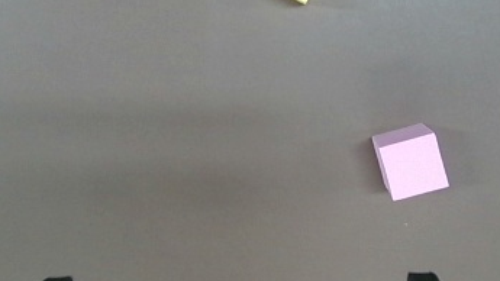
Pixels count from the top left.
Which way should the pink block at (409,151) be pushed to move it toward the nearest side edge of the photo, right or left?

right

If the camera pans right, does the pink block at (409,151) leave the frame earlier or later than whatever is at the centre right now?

later

